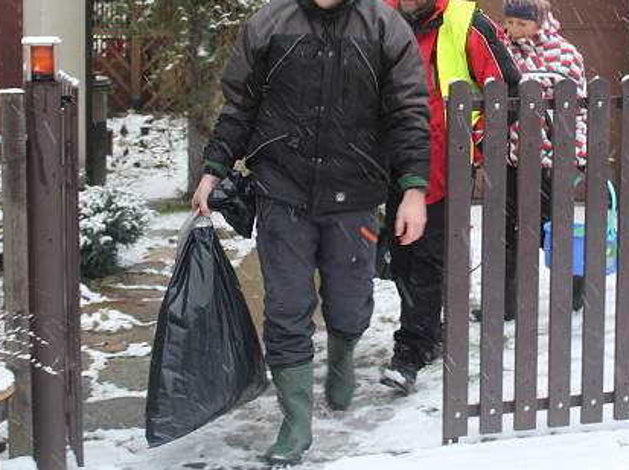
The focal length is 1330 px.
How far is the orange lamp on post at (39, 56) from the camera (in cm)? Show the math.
Edges: (41, 36), (41, 81)
Actual size ≈ 14.8 cm
Size in the image = 81 - 36 = 45 px
Depth = focal length * actual size / size in the image = 1330 * 14.8 / 45 = 437.4 cm
